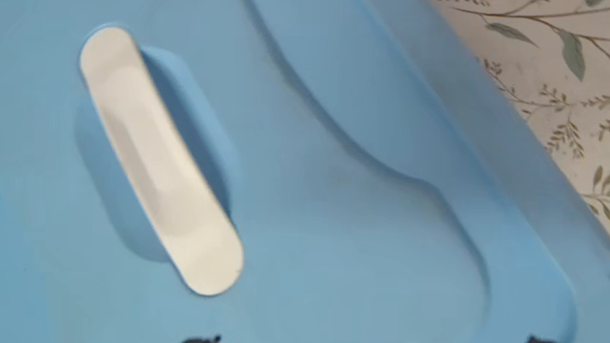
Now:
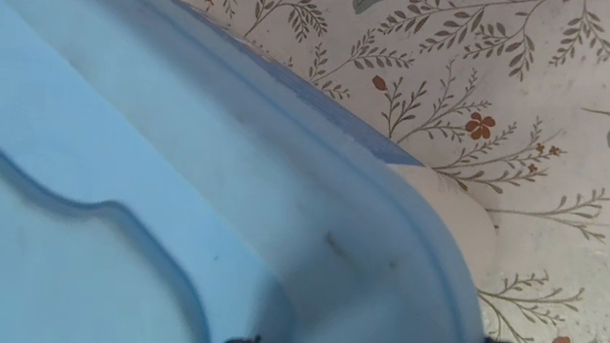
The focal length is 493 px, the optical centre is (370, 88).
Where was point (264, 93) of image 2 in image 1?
[526, 132]
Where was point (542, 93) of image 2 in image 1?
hidden
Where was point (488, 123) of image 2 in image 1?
hidden
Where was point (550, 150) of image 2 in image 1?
hidden
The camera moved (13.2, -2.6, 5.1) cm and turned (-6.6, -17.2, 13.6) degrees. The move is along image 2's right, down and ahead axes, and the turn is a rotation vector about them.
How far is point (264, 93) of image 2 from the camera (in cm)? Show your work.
In image 1: (526, 132)
Lens distortion: small
Without the rotation = (526, 132) rotated by (6.6, 17.2, -13.6) degrees = (711, 14)
Parallax in x = 711 - 264 = 447 px
Pixels from centre = 711 - 370 = 341 px
Depth = (focal length * move right - pixels from centre * move ahead) / parallax = (493 * 13.2 - 341 * 5.1) / 447 = (6507.6 - 1739.1) / 447 = 4768.5 / 447 = 10.7 cm
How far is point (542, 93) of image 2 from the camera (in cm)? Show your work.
In image 1: hidden, so can't triangulate
Depth: about 24.9 cm
